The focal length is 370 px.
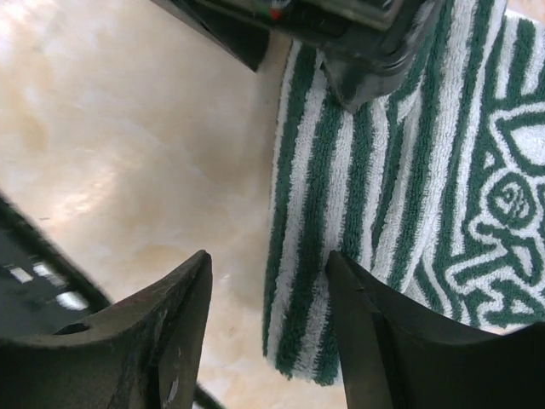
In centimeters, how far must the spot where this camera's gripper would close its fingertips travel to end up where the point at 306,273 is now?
2.6

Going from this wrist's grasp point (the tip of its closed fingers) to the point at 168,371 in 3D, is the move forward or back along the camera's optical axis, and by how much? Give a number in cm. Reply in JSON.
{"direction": "back", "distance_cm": 6.0}

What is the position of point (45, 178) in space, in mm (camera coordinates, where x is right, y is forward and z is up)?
(-98, 161, 11)

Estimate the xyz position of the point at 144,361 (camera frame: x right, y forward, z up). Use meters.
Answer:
(-0.025, 0.073, -0.031)

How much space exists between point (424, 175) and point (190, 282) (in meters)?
0.13

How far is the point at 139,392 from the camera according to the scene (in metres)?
0.07

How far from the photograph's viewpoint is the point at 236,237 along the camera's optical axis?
0.19m

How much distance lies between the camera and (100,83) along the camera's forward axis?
0.528ft

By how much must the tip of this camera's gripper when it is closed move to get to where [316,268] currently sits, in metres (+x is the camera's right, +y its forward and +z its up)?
(0.020, 0.018, -0.008)

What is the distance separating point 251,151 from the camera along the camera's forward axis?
183 millimetres

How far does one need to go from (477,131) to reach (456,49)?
0.04 m

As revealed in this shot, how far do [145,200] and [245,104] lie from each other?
6.6 cm

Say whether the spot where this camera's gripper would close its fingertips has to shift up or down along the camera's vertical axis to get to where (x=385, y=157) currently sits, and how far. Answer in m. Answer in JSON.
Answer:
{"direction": "up", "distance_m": 0.044}

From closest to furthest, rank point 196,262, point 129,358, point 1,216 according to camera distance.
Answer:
point 129,358
point 196,262
point 1,216

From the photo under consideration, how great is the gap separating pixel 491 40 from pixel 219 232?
0.563 ft

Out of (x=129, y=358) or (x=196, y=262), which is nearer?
(x=129, y=358)

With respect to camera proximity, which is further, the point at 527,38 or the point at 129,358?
the point at 527,38

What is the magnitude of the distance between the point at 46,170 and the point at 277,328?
12.2 cm

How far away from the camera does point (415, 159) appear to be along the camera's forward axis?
0.594 ft

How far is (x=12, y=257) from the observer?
0.528 ft

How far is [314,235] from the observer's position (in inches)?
6.61

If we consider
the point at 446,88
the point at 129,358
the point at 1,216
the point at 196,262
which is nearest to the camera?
the point at 129,358

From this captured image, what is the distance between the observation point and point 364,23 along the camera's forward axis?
78mm

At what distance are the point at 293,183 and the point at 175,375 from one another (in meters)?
0.10

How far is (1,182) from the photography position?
15.7 centimetres

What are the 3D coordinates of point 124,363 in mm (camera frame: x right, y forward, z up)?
(-25, 64, -27)

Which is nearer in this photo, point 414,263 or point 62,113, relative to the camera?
point 62,113
